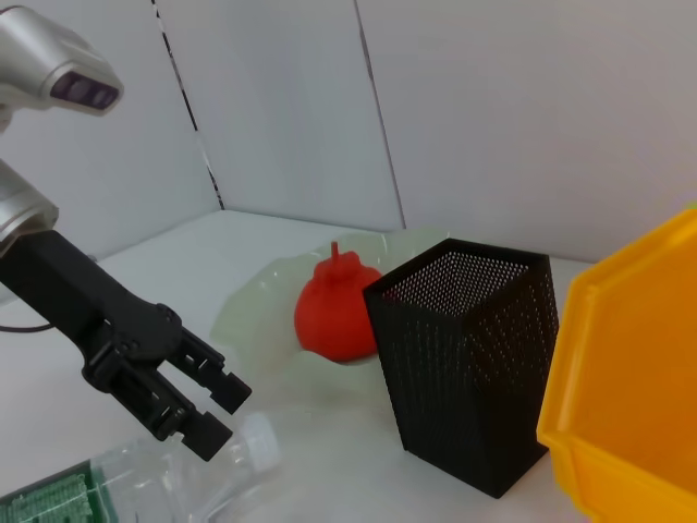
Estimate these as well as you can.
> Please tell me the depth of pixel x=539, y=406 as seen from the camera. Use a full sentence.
The range from the camera to pixel x=539, y=406 is 35.1 cm.
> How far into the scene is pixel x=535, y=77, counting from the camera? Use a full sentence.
From where the picture was taken, pixel x=535, y=77 is about 52.8 cm away.
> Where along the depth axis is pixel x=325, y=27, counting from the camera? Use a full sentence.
In camera coordinates, pixel x=325, y=27 has a depth of 68.1 cm.
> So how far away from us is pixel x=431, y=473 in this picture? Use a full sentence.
The range from the camera to pixel x=431, y=473 is 37.2 cm.
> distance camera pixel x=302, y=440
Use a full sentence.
The estimated depth of pixel x=302, y=440 from the camera is 42.8 cm.
